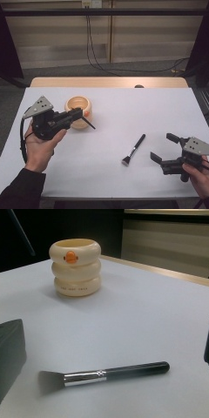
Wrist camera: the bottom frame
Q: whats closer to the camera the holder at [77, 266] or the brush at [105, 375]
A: brush
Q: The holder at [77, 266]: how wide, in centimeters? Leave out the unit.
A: 9.6
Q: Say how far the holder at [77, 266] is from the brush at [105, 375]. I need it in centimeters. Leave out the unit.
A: 21.6
